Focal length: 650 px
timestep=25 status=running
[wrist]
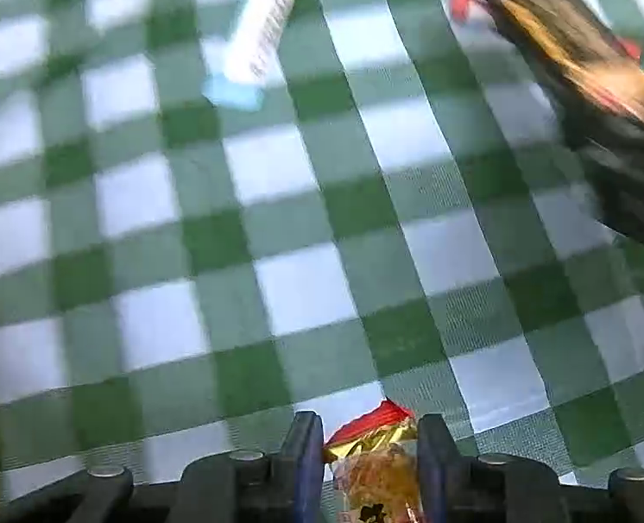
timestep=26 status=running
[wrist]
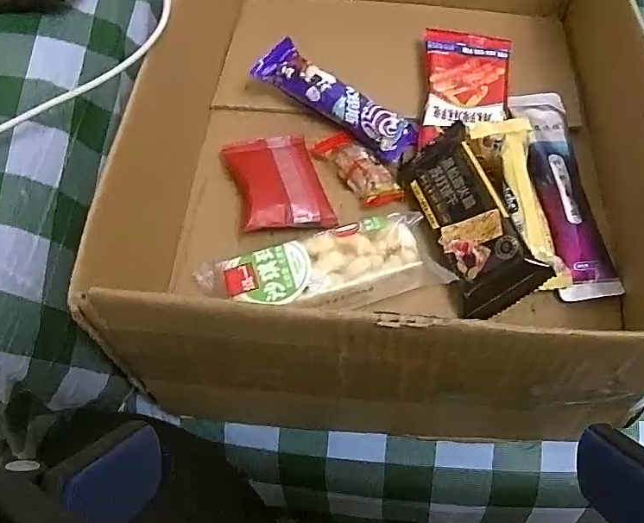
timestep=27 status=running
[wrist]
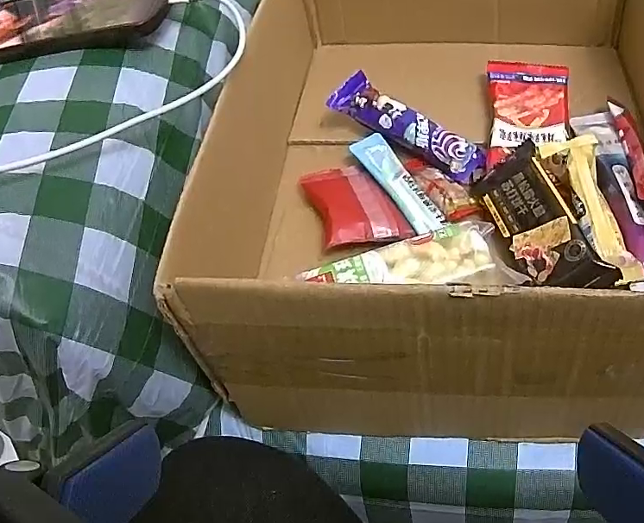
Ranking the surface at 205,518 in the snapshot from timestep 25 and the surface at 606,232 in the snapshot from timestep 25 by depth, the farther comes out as the surface at 606,232 in the snapshot from timestep 25.
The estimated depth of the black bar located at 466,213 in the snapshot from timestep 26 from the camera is 36.0 cm.
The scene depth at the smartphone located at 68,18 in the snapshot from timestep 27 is 38.2 cm.
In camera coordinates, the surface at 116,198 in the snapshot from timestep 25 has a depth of 26.4 cm.
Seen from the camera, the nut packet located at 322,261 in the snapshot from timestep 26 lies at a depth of 34.6 cm.
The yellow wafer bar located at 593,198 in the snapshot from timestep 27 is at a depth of 35.9 cm.
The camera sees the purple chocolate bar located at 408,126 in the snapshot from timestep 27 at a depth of 43.1 cm.
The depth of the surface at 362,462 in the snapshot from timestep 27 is 35.7 cm.
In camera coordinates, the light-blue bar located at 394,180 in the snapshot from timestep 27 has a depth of 42.1 cm.
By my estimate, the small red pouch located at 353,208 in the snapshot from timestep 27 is 40.8 cm from the camera.
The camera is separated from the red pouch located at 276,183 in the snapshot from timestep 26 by 39.2 cm.
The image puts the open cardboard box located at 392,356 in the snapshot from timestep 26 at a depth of 26.9 cm.
